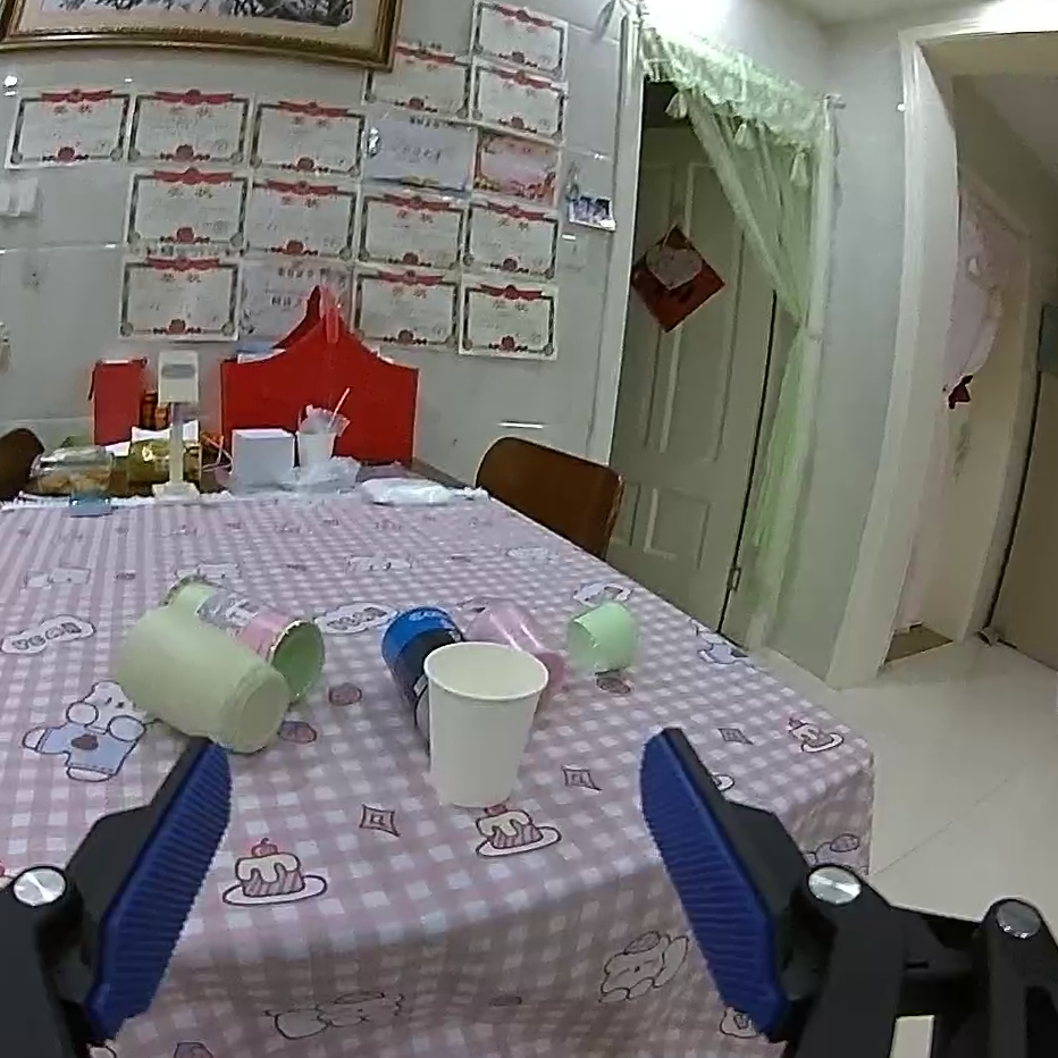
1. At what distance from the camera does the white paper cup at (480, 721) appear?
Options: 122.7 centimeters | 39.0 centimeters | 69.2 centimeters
39.0 centimeters
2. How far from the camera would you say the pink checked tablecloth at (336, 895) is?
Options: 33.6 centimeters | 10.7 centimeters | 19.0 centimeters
33.6 centimeters
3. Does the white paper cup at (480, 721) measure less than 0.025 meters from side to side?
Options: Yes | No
No
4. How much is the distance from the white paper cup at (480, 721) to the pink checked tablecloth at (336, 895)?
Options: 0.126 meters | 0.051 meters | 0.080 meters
0.126 meters
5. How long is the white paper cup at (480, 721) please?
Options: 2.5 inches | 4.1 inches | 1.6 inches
4.1 inches
